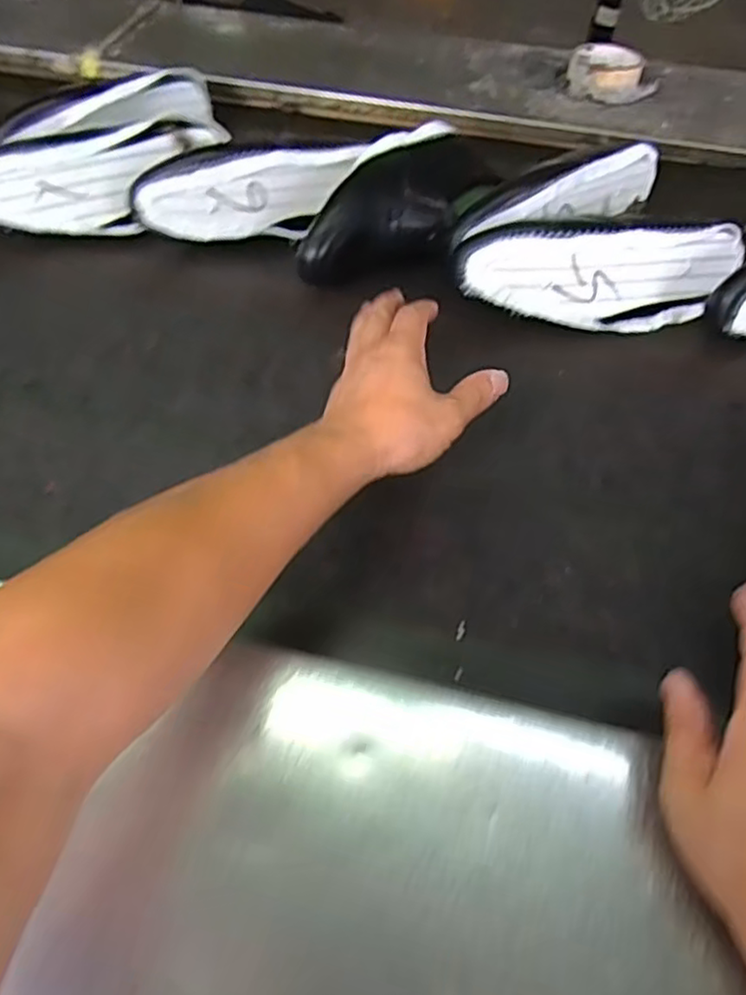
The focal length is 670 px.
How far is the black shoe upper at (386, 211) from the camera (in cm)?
63.9
